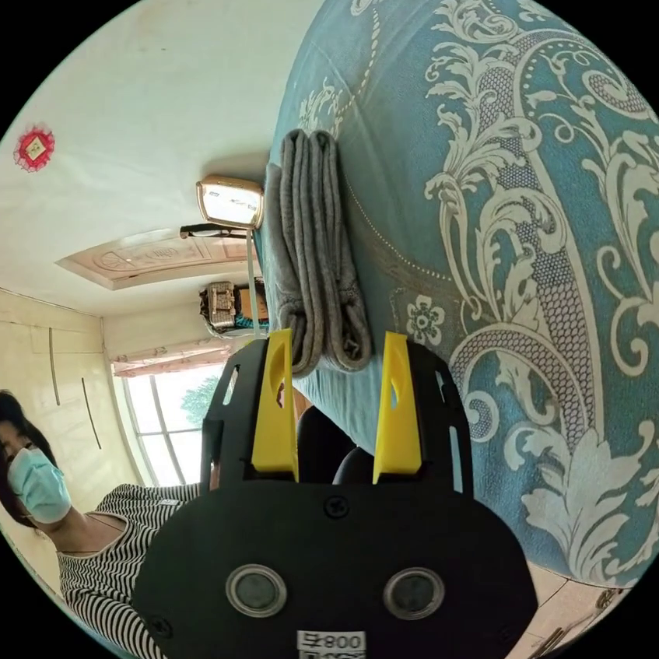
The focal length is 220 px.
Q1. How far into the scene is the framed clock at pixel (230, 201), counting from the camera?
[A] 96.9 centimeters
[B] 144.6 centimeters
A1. A

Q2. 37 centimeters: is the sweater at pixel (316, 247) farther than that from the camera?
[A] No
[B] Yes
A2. A

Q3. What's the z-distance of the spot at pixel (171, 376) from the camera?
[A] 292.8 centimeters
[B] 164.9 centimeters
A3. A

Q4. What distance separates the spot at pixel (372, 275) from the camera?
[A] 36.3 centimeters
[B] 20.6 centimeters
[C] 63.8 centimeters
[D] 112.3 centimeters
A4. B

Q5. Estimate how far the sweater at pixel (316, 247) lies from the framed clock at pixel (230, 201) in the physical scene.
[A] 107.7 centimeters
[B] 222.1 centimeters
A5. A

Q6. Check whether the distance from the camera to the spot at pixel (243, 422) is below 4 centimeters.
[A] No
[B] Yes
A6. A

